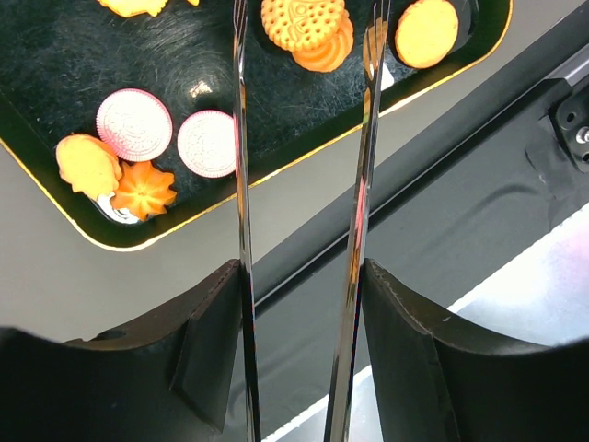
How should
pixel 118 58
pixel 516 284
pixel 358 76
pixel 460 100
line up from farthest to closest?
pixel 516 284 > pixel 460 100 > pixel 358 76 > pixel 118 58

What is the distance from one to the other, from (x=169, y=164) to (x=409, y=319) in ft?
0.676

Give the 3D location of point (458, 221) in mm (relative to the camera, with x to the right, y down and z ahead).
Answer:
(135, 0, 302)

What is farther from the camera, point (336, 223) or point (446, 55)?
point (336, 223)

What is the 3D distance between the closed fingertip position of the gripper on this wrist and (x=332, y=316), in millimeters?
183

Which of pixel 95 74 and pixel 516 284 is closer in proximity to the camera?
pixel 95 74

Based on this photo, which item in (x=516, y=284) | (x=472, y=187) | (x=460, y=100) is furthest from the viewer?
(x=516, y=284)

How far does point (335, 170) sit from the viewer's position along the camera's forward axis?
10.70 inches

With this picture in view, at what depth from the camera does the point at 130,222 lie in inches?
10.07

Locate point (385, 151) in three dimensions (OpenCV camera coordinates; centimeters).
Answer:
(6.5, -5.3, 27.2)

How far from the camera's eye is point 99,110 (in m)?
0.219

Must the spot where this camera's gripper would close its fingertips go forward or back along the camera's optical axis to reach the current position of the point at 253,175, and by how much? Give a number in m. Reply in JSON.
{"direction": "forward", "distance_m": 0.097}

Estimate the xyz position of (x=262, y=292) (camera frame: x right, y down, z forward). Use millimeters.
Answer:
(-31, 61, 309)

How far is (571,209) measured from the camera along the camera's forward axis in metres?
0.314

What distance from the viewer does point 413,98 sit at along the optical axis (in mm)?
238

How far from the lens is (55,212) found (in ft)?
0.815

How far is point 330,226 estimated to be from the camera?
0.295 meters

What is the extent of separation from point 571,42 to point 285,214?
0.253m

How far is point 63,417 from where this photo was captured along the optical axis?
44 millimetres

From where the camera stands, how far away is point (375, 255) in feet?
0.993

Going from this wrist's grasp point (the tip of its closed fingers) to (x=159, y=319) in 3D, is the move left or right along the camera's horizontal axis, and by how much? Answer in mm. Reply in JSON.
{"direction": "left", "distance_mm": 34}

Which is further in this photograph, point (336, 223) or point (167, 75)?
point (336, 223)

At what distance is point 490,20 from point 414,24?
5.4cm

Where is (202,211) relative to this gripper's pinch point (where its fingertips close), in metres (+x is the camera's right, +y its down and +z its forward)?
(-0.066, -0.026, 0.093)

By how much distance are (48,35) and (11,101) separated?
1.84 inches

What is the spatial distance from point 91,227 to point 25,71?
100mm

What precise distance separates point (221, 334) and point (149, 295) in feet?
0.668
